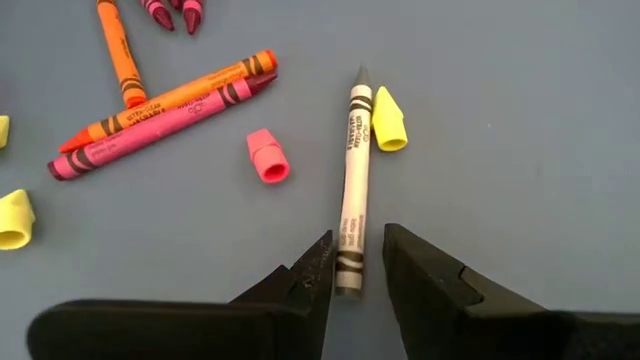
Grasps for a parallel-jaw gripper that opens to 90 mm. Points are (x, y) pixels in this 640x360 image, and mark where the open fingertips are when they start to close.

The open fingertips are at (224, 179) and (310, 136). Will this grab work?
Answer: Yes

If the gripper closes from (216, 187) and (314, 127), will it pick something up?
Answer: Yes

